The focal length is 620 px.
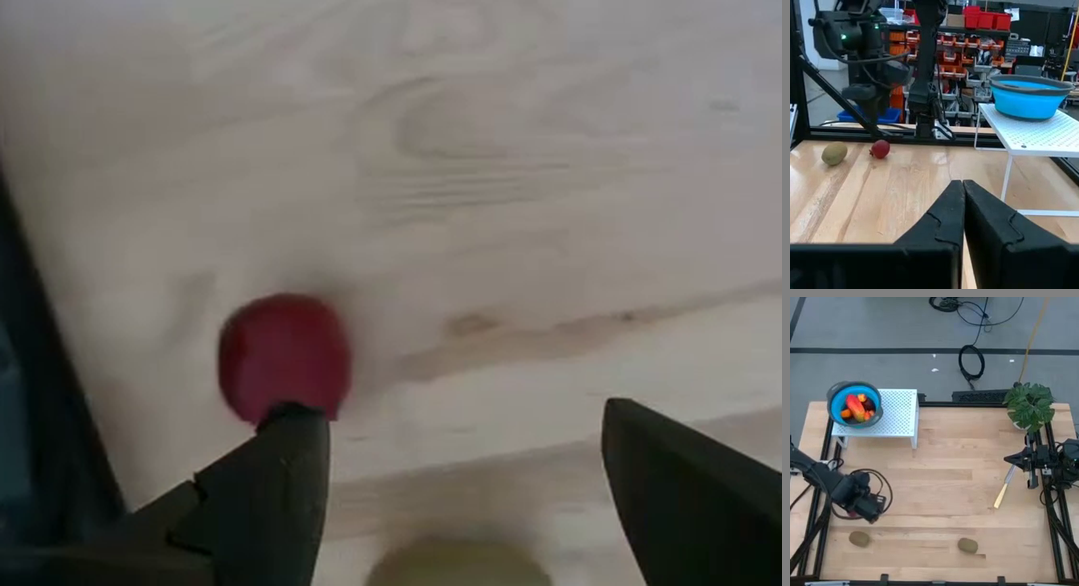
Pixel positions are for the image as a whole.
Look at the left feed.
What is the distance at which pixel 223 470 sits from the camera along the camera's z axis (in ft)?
0.255

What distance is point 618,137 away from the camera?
0.210 metres

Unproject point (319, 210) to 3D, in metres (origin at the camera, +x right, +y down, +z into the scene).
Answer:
(-0.026, -0.030, 0.228)

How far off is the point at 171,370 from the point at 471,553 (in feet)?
0.452

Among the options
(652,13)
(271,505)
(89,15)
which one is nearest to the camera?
(271,505)

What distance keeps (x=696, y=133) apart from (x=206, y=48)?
0.558ft

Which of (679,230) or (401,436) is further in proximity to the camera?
(401,436)

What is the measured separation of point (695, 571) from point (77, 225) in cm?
23.7

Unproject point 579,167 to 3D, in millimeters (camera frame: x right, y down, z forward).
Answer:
(65, -43, 214)

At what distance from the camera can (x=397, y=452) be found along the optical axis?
24.8 centimetres

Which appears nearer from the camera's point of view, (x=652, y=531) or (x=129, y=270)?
(x=652, y=531)

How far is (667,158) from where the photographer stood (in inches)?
8.24

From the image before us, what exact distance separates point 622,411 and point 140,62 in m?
0.203

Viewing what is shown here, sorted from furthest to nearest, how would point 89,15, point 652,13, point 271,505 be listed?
point 89,15
point 652,13
point 271,505

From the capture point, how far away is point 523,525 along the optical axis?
0.818 ft

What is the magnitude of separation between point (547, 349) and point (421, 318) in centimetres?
4.9

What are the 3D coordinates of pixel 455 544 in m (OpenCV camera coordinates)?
(0.027, 0.105, 0.253)

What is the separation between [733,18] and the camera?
19.7cm

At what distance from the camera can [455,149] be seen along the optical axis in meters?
0.217

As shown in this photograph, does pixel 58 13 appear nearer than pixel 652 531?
No

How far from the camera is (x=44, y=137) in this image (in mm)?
234

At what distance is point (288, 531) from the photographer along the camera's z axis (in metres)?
0.080

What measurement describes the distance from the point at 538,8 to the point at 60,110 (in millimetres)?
173
